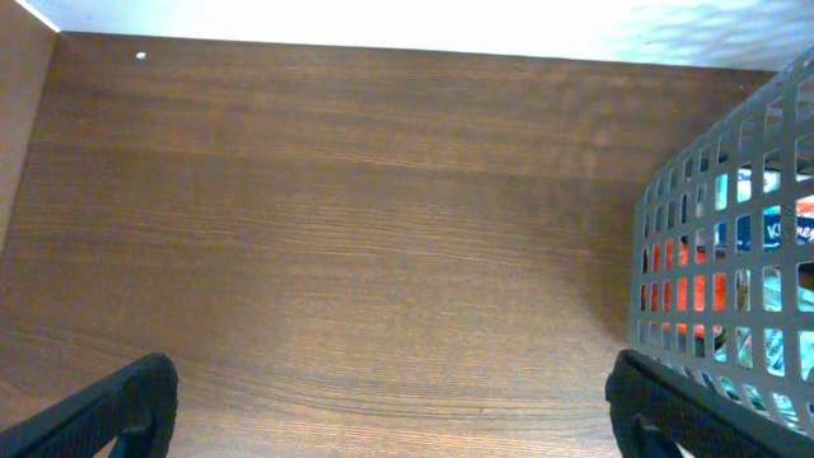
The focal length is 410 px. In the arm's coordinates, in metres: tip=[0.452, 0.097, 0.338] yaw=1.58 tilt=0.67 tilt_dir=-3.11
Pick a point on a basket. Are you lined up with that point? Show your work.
Basket: at (733, 347)
Where the gripper would land, going straight down: (411, 330)
Gap right in the image ~ 0.203 m
Gap up in the image ~ -0.004 m
Image right, in the arm's axes = (cos(yaw), sin(yaw)) = (cos(1.58), sin(1.58)) = (-0.009, 1.000)
Image up, in the arm's axes = (-sin(yaw), cos(yaw)) = (-1.000, -0.009)
Move = gap right * image right + gap up * image up = 0.203 * (-0.009, 1.000) + (-0.004) * (-1.000, -0.009) = (0.002, 0.203) m
Goal = tip + move = (0.452, 0.097) + (0.002, 0.203) = (0.454, 0.300) m
Length of the move = sqrt(0.002**2 + 0.203**2) = 0.203 m
Lined up (within 0.02 m)? 0.203 >= 0.02, so no
